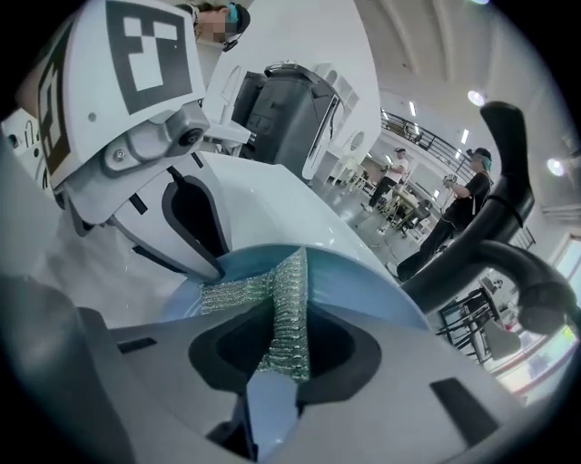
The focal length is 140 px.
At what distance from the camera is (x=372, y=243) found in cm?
152.4

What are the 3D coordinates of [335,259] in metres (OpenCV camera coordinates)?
(0.037, 0.020, 0.103)

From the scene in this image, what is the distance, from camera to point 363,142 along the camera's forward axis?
2.761 metres

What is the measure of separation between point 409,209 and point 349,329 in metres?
3.933

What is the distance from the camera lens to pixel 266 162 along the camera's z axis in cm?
93.4

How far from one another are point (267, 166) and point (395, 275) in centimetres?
154.1

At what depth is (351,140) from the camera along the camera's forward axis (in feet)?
8.273

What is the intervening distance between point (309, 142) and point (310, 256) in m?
1.115

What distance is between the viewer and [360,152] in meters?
2.981

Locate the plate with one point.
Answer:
(363,291)

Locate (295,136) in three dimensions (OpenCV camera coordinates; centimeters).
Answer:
(4.8, -69.1, 84.3)

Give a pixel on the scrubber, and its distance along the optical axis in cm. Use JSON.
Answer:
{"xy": [290, 309], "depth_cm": 8.3}

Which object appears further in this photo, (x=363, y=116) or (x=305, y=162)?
(x=363, y=116)

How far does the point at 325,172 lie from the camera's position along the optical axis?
7.937ft

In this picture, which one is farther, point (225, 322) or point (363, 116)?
point (363, 116)

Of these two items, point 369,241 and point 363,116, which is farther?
point 363,116

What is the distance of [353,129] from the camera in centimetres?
228.3

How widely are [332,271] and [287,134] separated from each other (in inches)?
39.31

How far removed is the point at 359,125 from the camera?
2.291m
